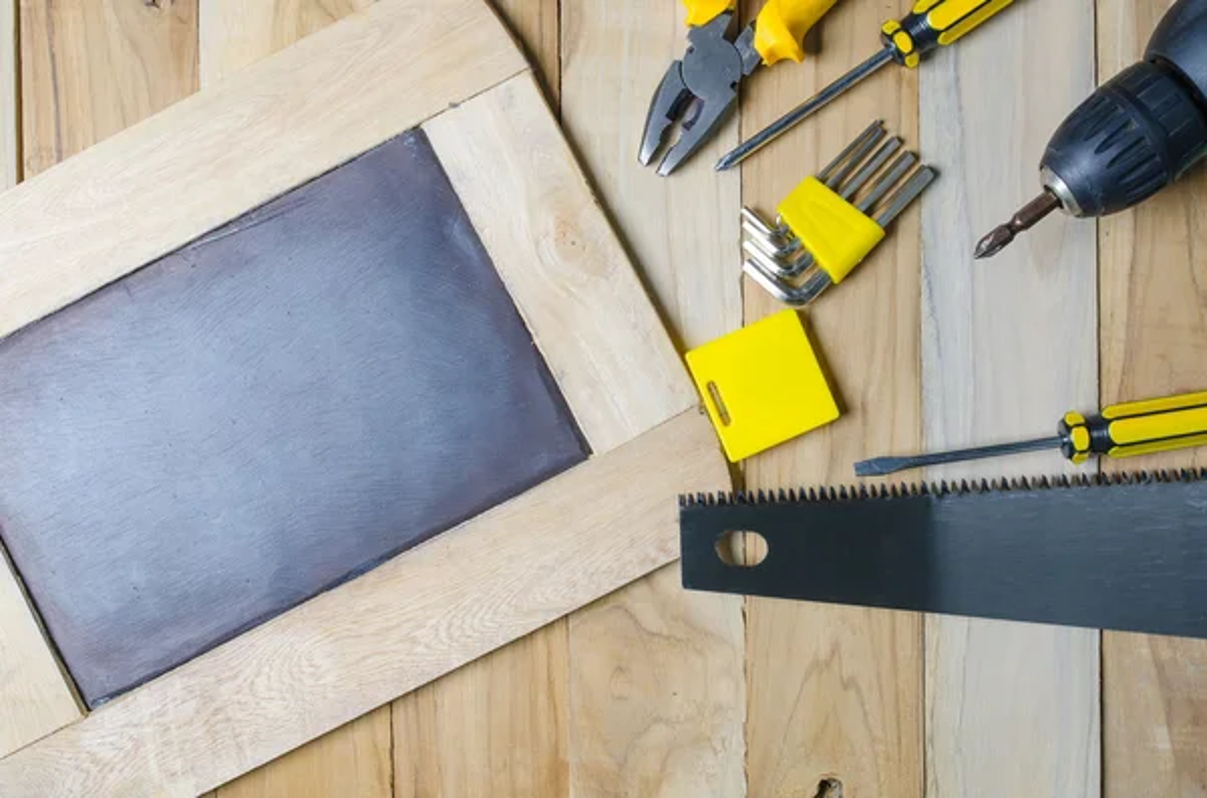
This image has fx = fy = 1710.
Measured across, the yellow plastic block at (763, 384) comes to 55 mm.
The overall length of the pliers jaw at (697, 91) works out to 79 mm.
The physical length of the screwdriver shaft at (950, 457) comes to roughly 93 mm.
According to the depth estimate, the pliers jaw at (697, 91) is 773 mm from the camera.
